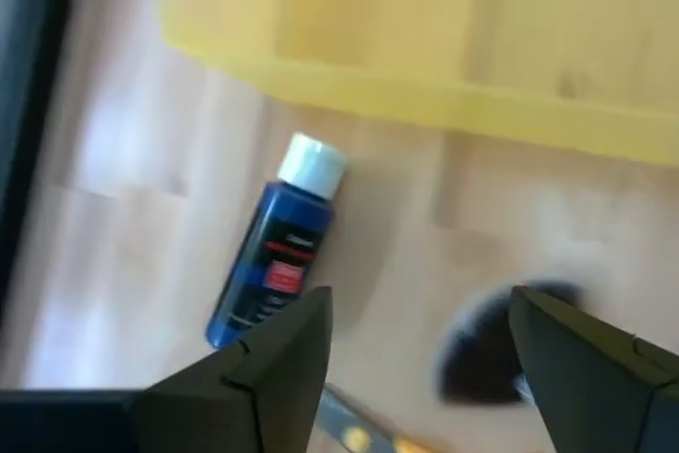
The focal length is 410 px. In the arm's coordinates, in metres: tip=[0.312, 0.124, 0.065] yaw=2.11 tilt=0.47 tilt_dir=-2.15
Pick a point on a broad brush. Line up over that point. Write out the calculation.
Broad brush: pixel (485, 359)
Going straight down, the gripper lands at: (447, 284)
Gap right in the image ≈ 0.016 m
Gap up in the image ≈ -0.033 m
Image right, in the arm's axes = (cos(yaw), sin(yaw)) = (cos(2.11), sin(2.11)) = (-0.513, 0.858)
Image up, in the arm's axes = (-sin(yaw), cos(yaw)) = (-0.858, -0.513)
Move = gap right × image right + gap up × image up = 0.016 × (-0.513, 0.858) + (-0.033) × (-0.858, -0.513) = (0.020, 0.031) m
Target = tip + move = (0.312, 0.124) + (0.020, 0.031) = (0.332, 0.155) m
Length of the move = √(0.020² + 0.031²) = 0.037 m
Lined up already (within 0.02 m)? 0.037 ≥ 0.02, so no
